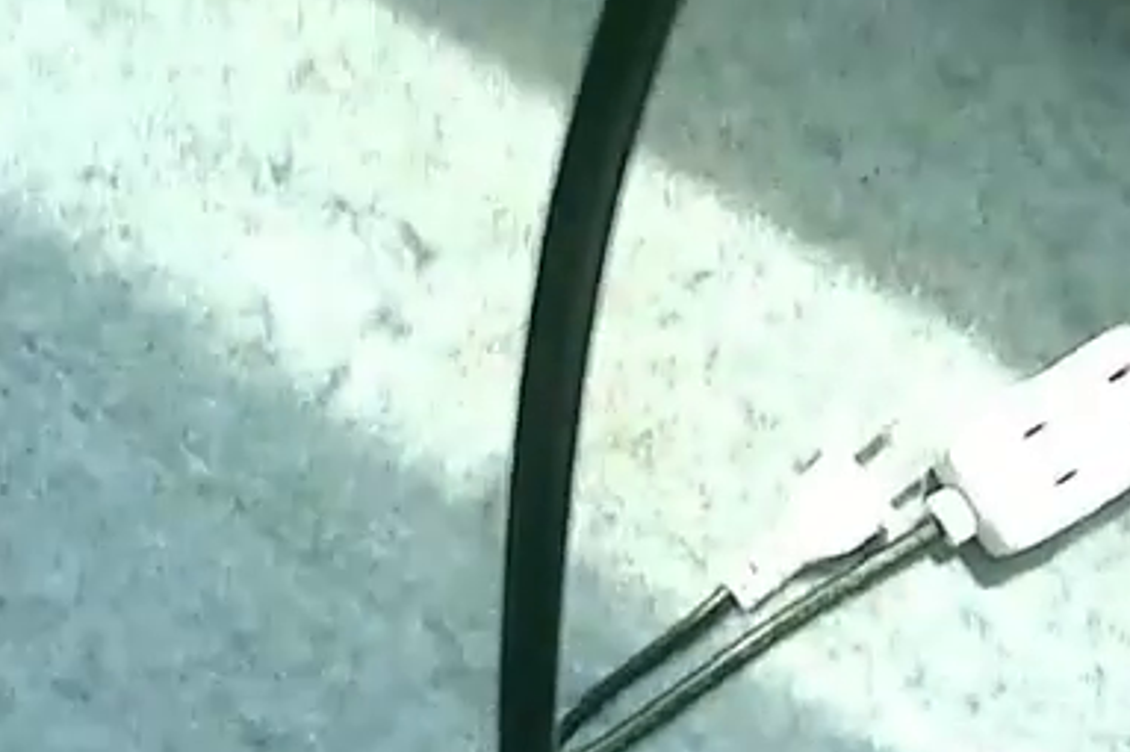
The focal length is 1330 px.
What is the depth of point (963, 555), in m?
0.298
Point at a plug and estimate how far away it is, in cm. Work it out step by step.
Position in the image: (1075, 434)
Endpoints: (1015, 387), (1094, 511)
Size in pixels = √((1094 − 1015)² + (511 − 387)²) = 147 px
Actual size ≈ 3.1 cm
Distance = focal length × actual size ÷ size in pixels = 1330 × 3.1 ÷ 147 = 28.0 cm
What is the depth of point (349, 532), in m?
0.291
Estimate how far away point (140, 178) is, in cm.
29.7
